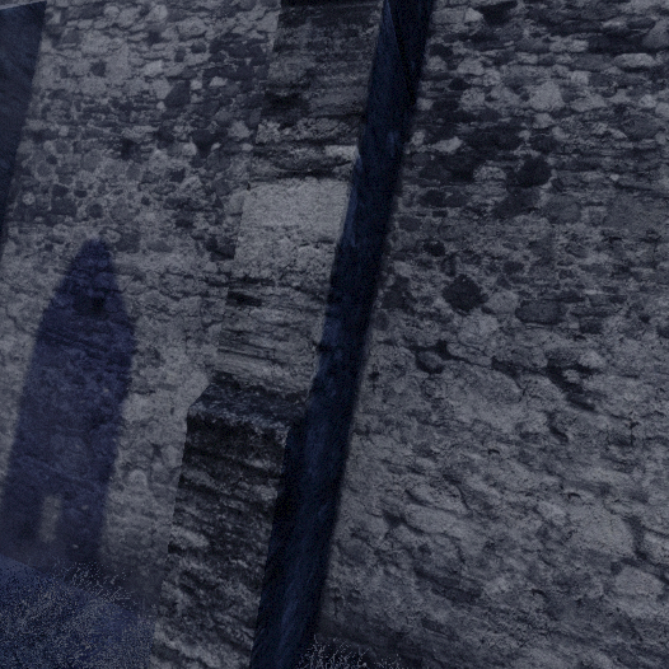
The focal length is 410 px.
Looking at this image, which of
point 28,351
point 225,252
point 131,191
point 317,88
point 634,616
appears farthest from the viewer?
point 28,351

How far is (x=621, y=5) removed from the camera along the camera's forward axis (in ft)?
9.26

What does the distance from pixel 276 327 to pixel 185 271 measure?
193cm

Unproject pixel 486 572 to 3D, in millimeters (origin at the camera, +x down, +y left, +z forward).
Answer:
(1710, -1095, 2888)

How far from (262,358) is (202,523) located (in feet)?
3.09

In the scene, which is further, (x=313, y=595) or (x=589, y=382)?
(x=313, y=595)

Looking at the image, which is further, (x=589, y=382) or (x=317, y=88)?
(x=589, y=382)

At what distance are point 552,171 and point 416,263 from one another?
3.82 ft

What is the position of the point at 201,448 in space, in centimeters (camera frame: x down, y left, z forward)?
(62, 72, 225)

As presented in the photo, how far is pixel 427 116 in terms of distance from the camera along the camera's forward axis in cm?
321

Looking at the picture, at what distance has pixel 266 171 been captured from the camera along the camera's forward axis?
2394 millimetres

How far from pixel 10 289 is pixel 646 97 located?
604cm

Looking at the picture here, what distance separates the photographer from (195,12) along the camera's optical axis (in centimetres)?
398

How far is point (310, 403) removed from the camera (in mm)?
2331

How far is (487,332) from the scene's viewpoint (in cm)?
298

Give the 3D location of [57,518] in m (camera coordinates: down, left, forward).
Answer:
(1.82, 2.73, 4.13)

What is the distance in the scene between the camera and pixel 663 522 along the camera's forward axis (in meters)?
2.58

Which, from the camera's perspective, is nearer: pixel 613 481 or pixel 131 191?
pixel 613 481

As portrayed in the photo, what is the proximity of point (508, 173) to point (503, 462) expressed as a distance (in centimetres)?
213

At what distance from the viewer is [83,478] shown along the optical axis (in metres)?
4.06

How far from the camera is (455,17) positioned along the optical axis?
3185 mm

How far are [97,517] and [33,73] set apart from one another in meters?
4.80

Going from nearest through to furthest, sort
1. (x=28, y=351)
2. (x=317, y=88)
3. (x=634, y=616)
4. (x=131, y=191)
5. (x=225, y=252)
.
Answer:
(x=317, y=88) → (x=634, y=616) → (x=225, y=252) → (x=131, y=191) → (x=28, y=351)
